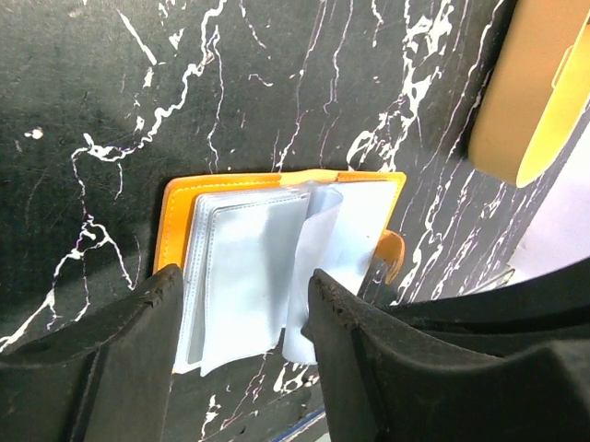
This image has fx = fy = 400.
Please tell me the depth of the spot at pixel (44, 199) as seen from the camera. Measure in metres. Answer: 0.116
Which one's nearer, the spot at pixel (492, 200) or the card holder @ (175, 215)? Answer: card holder @ (175, 215)
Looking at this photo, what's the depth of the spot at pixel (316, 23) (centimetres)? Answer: 16.3
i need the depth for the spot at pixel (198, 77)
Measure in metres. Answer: 0.136
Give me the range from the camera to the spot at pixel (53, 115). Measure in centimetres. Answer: 10.8
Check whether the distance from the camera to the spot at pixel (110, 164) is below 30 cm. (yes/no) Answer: yes
